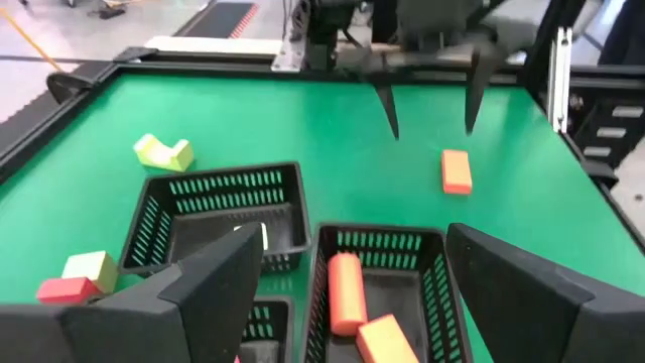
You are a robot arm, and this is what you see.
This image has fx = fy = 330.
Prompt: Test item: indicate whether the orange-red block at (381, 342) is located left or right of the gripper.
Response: right

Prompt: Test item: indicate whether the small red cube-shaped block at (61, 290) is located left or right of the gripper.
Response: left

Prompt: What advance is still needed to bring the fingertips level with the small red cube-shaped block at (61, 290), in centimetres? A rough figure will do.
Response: 10cm

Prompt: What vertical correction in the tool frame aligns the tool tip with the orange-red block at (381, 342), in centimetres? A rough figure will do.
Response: down 13cm

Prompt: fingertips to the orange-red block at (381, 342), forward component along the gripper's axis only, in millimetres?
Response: 88mm

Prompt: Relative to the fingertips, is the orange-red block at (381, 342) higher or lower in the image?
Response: lower

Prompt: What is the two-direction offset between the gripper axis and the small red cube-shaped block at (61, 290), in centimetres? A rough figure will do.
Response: left 20cm, down 10cm

